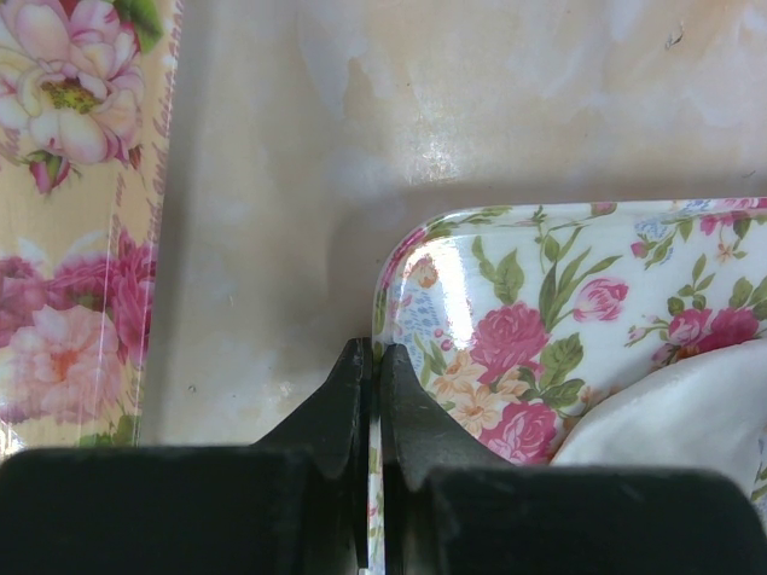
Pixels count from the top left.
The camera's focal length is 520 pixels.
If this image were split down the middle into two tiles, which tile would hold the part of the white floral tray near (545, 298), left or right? right
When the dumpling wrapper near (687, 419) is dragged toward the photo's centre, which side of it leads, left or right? left
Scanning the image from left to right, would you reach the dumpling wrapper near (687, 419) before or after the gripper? after
